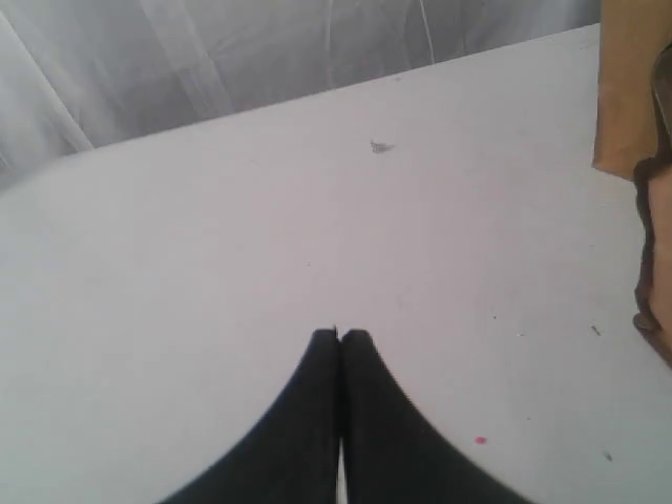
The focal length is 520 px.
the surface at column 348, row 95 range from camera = 26.6 in.
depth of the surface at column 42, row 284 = 18.9 in.
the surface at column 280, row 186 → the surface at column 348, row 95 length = 8.6 in.
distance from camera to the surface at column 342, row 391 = 3.6 in.
